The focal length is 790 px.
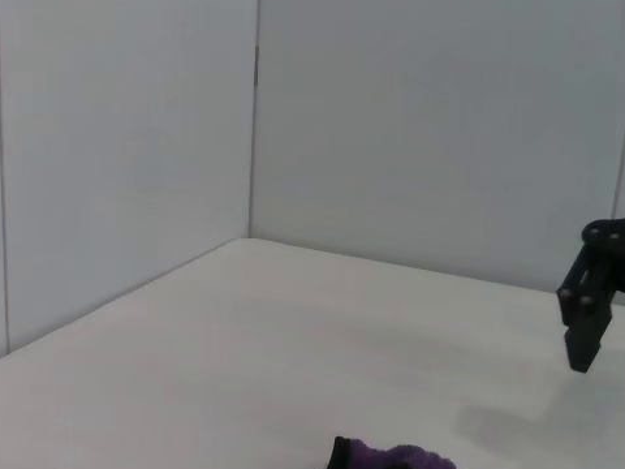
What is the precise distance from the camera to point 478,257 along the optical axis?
2.869 feet

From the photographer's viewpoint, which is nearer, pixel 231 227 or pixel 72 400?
pixel 72 400

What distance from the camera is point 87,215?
670 mm

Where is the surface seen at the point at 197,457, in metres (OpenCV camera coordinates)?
(-0.071, 0.138, 0.491)

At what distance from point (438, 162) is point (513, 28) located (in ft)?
0.51

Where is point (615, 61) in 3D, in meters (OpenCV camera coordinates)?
(0.293, -0.168, 0.789)

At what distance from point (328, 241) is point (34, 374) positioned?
42.7 centimetres

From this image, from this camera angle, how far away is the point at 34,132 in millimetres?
594

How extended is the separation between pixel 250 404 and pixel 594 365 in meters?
0.30

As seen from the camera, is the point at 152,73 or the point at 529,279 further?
the point at 529,279

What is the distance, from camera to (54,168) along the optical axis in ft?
2.03

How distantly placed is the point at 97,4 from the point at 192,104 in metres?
0.18

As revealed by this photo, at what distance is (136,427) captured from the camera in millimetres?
518

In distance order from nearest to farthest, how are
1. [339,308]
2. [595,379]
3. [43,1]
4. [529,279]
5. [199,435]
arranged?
1. [199,435]
2. [43,1]
3. [595,379]
4. [339,308]
5. [529,279]

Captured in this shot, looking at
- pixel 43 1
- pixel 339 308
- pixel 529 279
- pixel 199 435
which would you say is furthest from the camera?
pixel 529 279

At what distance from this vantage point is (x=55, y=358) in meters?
0.60

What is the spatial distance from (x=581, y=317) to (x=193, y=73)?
48.6 cm

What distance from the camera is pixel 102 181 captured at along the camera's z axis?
26.75 inches

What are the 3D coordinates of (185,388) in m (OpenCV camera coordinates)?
(-0.092, 0.112, 0.575)

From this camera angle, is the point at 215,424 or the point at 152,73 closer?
the point at 215,424

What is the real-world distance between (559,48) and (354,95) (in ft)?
0.70

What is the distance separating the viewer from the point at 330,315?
734mm

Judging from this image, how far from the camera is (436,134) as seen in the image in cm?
85.8
